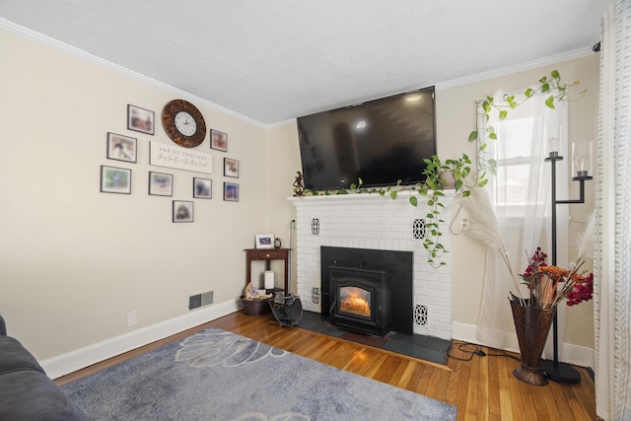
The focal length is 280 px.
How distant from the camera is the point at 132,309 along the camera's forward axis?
2371 millimetres

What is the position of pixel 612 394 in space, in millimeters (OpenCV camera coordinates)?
(1513, 939, 1421)

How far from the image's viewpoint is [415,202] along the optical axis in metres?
2.52

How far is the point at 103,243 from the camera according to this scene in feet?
7.21

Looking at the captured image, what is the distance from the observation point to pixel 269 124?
12.1 feet

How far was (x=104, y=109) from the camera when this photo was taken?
221 cm

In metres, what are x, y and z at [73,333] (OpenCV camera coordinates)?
(-1.77, 0.90, 2.04)

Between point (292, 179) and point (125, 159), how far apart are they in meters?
1.77

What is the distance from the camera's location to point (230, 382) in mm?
1893

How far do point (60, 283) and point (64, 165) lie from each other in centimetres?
85

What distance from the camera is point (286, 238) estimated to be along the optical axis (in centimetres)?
357

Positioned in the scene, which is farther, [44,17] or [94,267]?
[94,267]

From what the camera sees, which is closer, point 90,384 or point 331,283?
point 90,384

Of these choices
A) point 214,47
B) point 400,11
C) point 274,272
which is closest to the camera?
point 400,11

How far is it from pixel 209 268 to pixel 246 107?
71.6 inches

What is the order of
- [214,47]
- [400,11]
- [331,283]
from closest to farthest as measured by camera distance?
[400,11] → [214,47] → [331,283]

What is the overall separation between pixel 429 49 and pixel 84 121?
265 cm

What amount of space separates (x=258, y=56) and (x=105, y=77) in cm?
125

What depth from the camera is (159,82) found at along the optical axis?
8.34 feet

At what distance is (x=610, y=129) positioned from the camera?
147cm

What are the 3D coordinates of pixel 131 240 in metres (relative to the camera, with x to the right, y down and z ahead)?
(-1.56, 0.25, 2.38)

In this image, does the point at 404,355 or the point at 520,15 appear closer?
the point at 520,15

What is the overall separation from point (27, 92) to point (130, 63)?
27.6 inches
